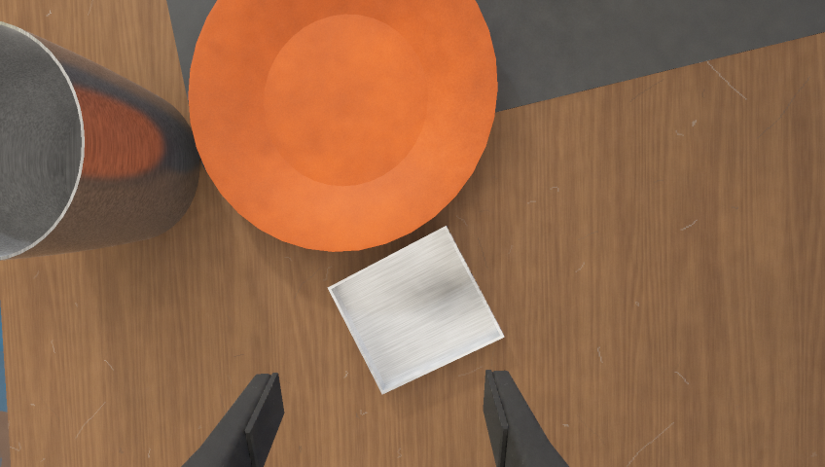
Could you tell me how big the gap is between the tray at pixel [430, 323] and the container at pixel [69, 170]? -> 11.7 cm
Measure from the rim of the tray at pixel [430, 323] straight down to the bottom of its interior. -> 0.8 cm
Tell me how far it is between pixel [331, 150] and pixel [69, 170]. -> 20.3 cm
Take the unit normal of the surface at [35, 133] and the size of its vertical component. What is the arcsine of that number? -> 6°
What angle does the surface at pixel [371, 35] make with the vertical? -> 90°
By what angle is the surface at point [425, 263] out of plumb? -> 90°
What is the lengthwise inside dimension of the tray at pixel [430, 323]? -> 8.5 cm
